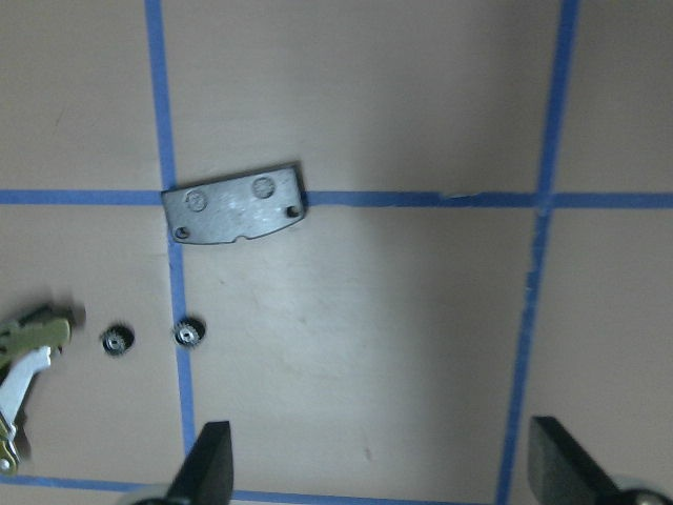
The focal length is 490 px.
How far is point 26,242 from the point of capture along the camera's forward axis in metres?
0.34

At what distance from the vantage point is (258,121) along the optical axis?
12.00 inches

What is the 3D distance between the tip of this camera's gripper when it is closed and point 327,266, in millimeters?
177

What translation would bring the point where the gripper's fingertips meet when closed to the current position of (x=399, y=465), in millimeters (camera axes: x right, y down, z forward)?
(33, 102, 208)

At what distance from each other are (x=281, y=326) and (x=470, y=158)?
0.557 ft

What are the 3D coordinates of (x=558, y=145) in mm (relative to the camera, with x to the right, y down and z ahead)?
(133, -66, 296)

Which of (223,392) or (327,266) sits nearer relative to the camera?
(327,266)

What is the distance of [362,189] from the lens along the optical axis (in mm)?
312

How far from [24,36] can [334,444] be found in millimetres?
345

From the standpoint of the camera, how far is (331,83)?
295mm

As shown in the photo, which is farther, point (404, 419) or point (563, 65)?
point (404, 419)

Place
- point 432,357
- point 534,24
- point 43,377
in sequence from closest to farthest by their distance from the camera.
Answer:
point 534,24 < point 432,357 < point 43,377

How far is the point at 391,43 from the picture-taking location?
286mm

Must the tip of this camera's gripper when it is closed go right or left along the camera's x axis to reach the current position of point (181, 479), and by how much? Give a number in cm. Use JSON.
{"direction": "left", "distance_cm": 4.9}

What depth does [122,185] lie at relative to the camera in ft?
1.06

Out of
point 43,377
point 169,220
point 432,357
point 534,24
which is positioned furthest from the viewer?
point 43,377

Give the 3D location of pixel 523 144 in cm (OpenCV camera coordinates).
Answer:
(11.2, -6.7, 29.7)

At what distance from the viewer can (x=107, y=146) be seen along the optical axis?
1.039 ft

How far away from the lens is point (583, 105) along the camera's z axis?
0.29 meters

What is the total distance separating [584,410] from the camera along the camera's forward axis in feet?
1.13

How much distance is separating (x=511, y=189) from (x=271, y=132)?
15.4cm

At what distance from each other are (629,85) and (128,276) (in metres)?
0.34

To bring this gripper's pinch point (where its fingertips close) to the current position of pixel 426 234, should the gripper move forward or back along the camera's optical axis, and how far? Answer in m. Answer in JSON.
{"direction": "forward", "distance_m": 0.157}

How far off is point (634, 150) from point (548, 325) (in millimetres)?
121

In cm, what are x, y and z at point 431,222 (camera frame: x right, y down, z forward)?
(6.0, -2.1, 31.5)

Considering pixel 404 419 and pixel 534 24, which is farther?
pixel 404 419

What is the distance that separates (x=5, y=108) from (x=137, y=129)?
8.8 cm
